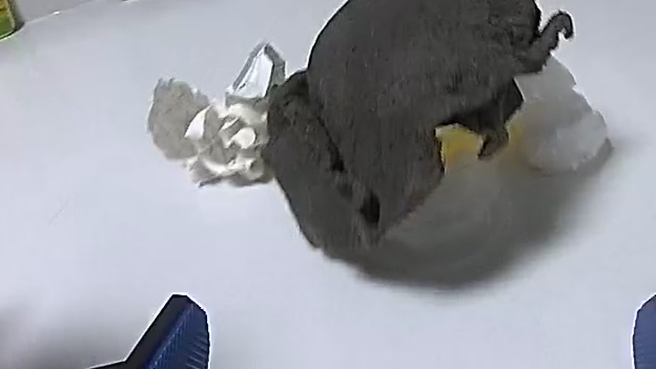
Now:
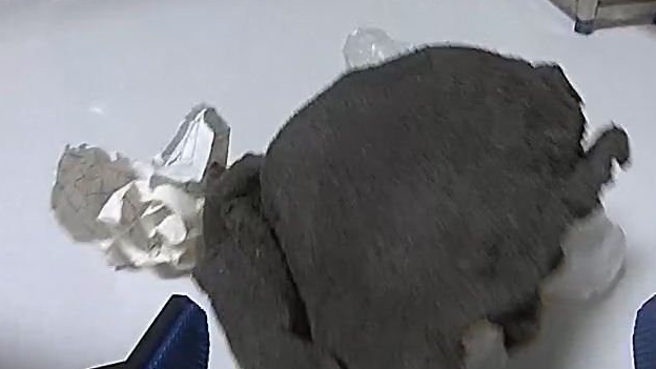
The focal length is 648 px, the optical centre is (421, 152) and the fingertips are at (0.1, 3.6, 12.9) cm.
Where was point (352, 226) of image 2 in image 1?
[368, 85]
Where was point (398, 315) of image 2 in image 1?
[400, 133]
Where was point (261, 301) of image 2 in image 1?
[311, 165]
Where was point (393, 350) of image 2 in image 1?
[400, 166]
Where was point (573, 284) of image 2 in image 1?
[559, 150]
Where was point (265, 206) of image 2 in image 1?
[312, 98]
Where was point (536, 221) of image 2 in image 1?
[491, 64]
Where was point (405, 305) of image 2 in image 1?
[402, 121]
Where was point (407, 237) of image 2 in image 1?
[401, 77]
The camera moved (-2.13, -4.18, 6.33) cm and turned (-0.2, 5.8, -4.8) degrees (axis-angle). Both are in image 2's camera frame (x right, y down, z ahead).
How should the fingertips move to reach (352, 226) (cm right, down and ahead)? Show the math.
In image 1: (368, 85)
Lens distortion: small
Corrected for the turn = (368, 85) rotated by (0.2, -5.8, 4.8) degrees = (307, 75)
Disparity in y = 75 - 226 = -151 px
Pixels from centre = 75 - 152 = -77 px
Depth = (focal length * move down - pixels from centre * move ahead) / disparity = (648 * (-4.18) - (-77) * 6.33) / (-151) = (-2708.64 - (-487.41)) / (-151) = -2221.23 / (-151) = 14.7 cm
Right of the camera = (x - centre x) * depth / focal length = (352 - 421) * 14.7 / 648 = -1.6 cm
Down from the camera = (y - centre y) * depth / focal length = (226 - 152) * 14.7 / 648 = 1.7 cm
From the fingertips = (right, down, depth) - fingertips = (-1.6, 1.7, 14.7) - (0.1, 3.6, 12.9) = (-1.7, -1.9, 1.8) cm
Between the fingers? no
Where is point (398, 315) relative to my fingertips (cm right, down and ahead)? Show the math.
In image 1: (400, 133)
Lens distortion: small
Corrected for the turn = (400, 133) rotated by (0.2, -5.8, 4.8) degrees = (336, 126)
Disparity in y = 126 - 315 = -189 px
Pixels from centre = 126 - 152 = -26 px
Depth = (focal length * move down - pixels from centre * move ahead) / disparity = (648 * (-4.18) - (-26) * 6.33) / (-189) = (-2708.64 - (-164.58)) / (-189) = -2544.06 / (-189) = 13.5 cm
Right of the camera = (x - centre x) * depth / focal length = (398 - 421) * 13.5 / 648 = -0.5 cm
Down from the camera = (y - centre y) * depth / focal length = (315 - 152) * 13.5 / 648 = 3.4 cm
From the fingertips = (right, down, depth) - fingertips = (-0.5, 3.4, 13.5) - (0.1, 3.6, 12.9) = (-0.6, -0.2, 0.6) cm
Between the fingers? maybe
